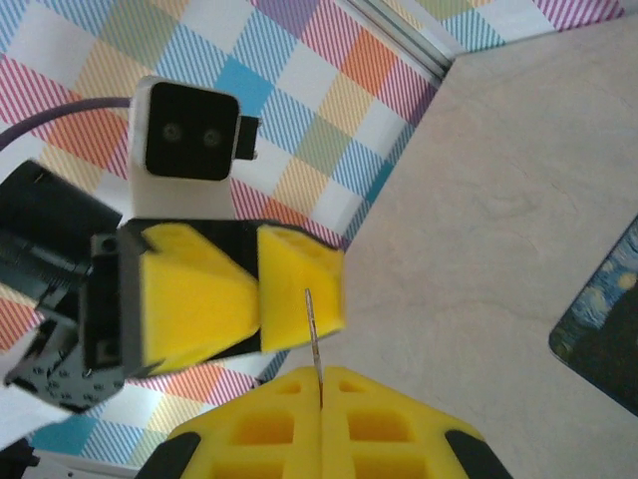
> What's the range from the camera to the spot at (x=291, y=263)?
152 mm.
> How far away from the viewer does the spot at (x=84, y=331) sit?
The camera is 161 mm from the spot at (x=84, y=331).
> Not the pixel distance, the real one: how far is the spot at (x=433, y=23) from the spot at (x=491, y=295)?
Close to 491 mm.
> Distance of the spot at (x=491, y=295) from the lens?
Close to 426 mm.
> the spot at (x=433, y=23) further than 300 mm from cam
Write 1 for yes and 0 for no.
1
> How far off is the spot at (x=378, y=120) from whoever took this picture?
It's roughly 764 mm from the lens.
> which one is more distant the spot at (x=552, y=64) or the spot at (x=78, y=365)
The more distant is the spot at (x=552, y=64).
